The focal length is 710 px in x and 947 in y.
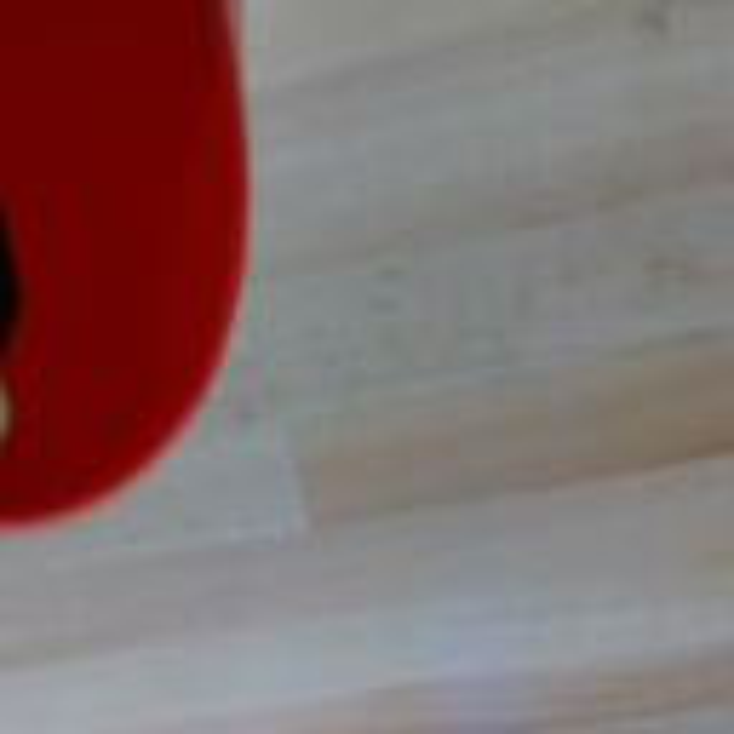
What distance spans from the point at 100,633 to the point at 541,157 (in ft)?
0.584

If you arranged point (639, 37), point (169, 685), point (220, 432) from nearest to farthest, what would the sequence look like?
point (639, 37) < point (220, 432) < point (169, 685)

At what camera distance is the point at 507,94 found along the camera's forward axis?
0.144 m

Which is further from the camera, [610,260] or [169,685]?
[169,685]

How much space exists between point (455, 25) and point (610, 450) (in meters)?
0.102

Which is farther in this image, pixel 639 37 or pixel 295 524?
pixel 295 524

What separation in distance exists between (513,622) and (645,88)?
0.138m

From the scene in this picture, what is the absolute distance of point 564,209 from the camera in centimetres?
15.8

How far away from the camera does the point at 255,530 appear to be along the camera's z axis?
210mm

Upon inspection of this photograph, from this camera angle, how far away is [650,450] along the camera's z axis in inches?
7.71

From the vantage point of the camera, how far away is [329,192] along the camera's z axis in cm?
15.5

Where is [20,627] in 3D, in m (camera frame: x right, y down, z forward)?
(-0.112, 0.063, 0.230)

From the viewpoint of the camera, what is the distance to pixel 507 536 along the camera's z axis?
0.699 ft

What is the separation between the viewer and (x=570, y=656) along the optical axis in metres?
0.243

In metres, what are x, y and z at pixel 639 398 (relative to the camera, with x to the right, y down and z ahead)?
(0.071, 0.007, 0.186)

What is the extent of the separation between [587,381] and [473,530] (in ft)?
0.166

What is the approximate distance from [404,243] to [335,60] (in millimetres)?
36

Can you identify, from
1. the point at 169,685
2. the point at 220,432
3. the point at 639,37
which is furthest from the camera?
the point at 169,685

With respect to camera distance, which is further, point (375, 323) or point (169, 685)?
point (169, 685)

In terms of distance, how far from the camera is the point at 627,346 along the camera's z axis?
7.00 inches

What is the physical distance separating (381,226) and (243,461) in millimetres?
68

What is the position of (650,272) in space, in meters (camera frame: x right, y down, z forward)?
(0.066, -0.016, 0.167)

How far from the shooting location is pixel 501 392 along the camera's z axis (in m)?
0.185
